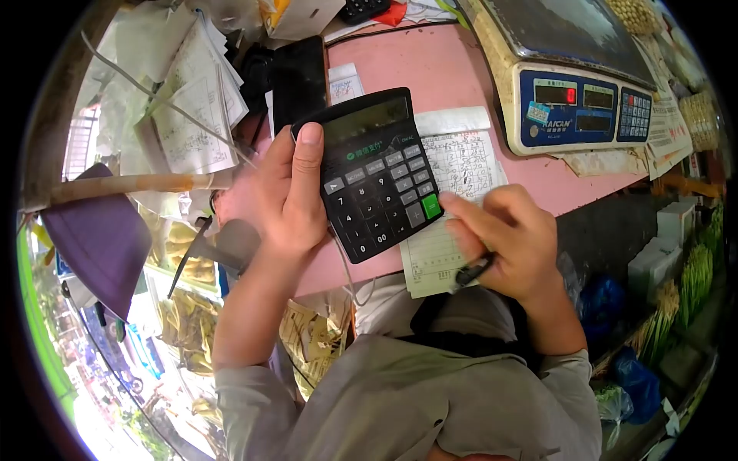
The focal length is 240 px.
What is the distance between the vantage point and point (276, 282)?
0.243 m

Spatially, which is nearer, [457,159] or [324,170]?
[324,170]

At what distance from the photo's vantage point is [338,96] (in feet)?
0.841

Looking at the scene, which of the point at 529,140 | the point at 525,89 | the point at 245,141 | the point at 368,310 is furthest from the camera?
the point at 368,310

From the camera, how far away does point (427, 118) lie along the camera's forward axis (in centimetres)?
24.2

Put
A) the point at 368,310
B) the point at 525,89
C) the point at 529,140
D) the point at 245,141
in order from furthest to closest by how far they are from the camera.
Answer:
1. the point at 368,310
2. the point at 245,141
3. the point at 529,140
4. the point at 525,89

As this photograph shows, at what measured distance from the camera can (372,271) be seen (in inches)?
11.52

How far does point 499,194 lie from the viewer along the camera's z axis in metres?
0.190

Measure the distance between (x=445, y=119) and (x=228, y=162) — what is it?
0.254m

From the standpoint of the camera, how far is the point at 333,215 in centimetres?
21.6

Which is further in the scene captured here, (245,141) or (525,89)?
(245,141)

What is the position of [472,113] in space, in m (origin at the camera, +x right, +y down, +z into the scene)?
(0.106, -0.135, 0.233)

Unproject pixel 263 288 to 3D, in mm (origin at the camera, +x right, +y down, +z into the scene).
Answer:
(-133, 65, 244)

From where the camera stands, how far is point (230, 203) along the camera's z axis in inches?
11.99

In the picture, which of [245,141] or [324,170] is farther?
[245,141]

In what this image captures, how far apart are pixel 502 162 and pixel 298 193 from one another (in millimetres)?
235

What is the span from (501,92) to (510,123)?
37mm

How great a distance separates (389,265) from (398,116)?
17.3 centimetres

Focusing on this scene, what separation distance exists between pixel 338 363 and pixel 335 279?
13.7 cm

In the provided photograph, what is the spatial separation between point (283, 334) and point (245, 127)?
2.324 ft

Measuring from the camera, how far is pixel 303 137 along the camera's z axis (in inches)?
6.78

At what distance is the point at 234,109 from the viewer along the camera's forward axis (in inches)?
7.82

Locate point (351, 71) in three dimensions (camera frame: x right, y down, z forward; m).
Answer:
(-0.035, -0.203, 0.250)
